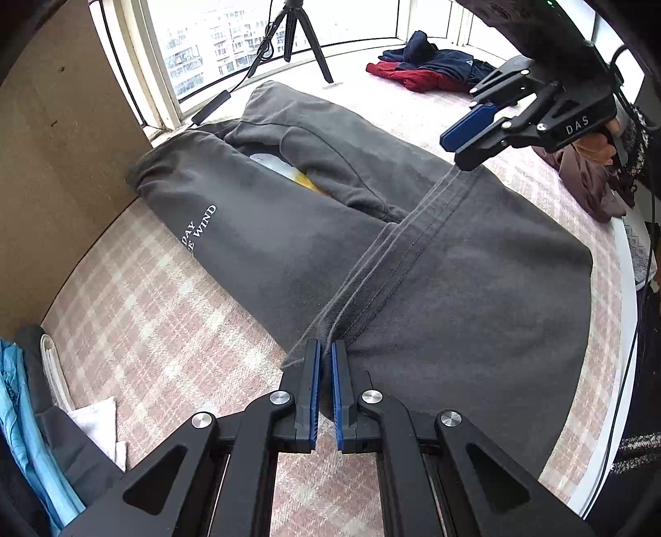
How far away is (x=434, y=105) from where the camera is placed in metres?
0.30

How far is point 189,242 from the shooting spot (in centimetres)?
18.2

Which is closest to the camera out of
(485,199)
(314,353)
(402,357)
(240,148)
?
(314,353)

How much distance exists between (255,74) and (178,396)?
0.55m

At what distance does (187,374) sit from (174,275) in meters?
0.08

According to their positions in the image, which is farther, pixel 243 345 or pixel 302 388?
pixel 243 345

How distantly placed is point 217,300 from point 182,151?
17.5 cm

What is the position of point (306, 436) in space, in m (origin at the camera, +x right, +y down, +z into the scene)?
(-0.006, 0.045, 0.062)

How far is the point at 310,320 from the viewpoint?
140 millimetres

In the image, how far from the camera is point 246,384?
0.14 m

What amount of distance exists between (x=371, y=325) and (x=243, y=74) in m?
0.54

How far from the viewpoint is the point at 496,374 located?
11.7 cm

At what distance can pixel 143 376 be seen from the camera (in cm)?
14.1

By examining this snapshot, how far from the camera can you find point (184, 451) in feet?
0.17

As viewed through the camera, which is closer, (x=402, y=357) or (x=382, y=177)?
(x=402, y=357)

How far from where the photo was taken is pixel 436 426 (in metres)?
0.06

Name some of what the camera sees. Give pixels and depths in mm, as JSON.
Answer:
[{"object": "dark grey sweatshirt", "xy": [264, 231], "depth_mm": 170}]

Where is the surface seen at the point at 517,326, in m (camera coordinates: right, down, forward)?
(0.122, 0.030, 0.127)
